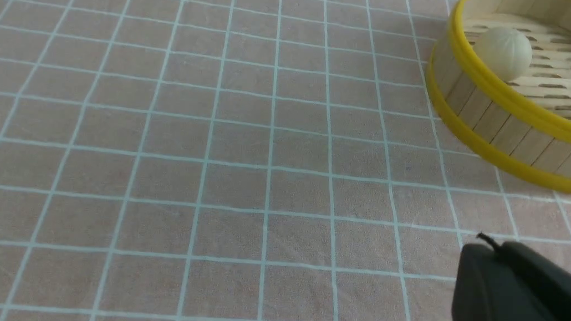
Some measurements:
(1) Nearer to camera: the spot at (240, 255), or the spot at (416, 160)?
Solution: the spot at (240, 255)
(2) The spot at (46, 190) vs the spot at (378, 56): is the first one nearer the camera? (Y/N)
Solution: Y
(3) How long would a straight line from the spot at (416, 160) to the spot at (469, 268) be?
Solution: 12.4 inches
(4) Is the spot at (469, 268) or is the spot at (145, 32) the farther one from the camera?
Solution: the spot at (145, 32)
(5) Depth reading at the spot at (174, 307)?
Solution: 12.0 inches
